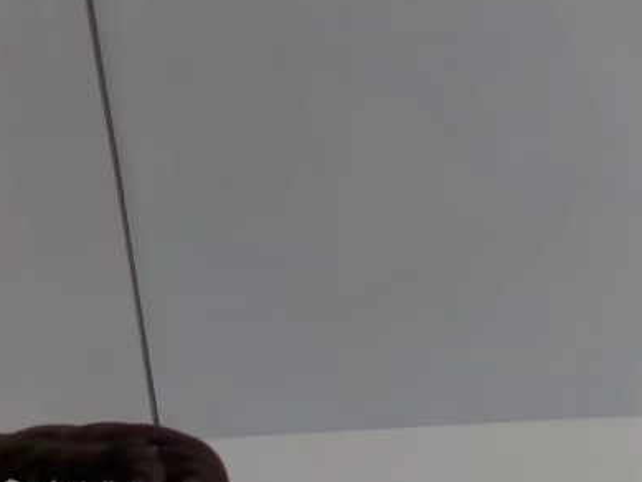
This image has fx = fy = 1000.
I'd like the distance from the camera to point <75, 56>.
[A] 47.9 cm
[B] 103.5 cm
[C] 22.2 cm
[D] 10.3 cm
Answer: A
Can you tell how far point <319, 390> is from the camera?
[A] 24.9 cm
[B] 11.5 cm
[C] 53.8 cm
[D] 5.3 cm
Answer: C
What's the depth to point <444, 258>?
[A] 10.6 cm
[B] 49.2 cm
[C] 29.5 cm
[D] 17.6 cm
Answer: B
